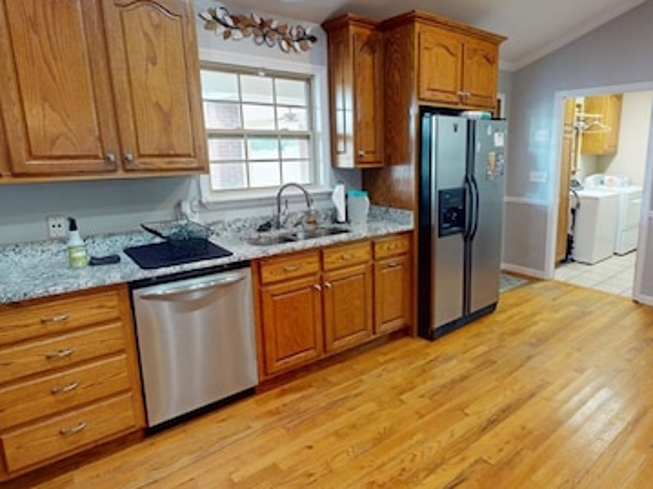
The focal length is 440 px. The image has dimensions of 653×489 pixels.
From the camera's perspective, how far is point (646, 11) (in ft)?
10.5

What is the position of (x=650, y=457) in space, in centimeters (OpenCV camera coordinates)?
(152, 100, 186)

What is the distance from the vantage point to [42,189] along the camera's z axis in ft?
8.21

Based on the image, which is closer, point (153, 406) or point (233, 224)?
point (153, 406)

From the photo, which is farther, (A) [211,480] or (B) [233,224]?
(B) [233,224]

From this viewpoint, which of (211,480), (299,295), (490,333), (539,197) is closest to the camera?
(211,480)

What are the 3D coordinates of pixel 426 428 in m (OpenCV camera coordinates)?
(0.54, 0.95, 2.26)

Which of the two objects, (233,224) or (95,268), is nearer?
(95,268)

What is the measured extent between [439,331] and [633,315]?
1.74 metres

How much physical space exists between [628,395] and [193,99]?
9.61 feet

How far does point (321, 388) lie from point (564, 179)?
11.5 feet

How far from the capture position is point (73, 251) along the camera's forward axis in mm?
2310

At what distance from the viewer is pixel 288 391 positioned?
273 cm

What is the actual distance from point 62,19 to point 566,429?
3.04 metres

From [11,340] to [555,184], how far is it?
13.9ft

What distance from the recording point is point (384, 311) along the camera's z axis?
3.14m

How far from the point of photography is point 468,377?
2.69 m

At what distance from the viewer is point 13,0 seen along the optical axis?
2032mm

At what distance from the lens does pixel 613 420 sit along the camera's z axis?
213cm

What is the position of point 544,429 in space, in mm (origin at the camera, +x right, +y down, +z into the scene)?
(1132, 955, 2131)

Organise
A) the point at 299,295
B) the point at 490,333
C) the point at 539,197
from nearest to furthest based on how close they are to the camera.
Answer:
the point at 299,295, the point at 490,333, the point at 539,197

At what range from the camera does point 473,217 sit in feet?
10.4

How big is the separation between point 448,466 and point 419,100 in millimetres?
2200
